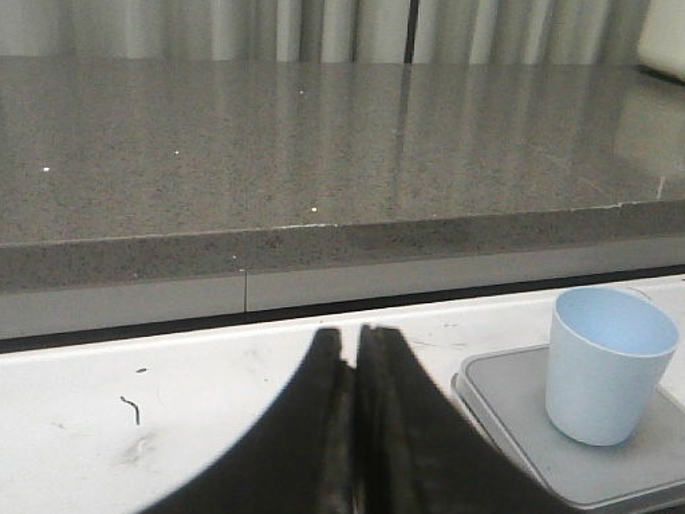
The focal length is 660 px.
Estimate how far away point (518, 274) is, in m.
0.673
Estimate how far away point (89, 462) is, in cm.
44.0
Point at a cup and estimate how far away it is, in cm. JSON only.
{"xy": [624, 329], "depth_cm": 43.4}
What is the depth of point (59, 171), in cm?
63.7
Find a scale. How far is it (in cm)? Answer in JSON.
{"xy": [662, 486], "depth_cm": 40.5}
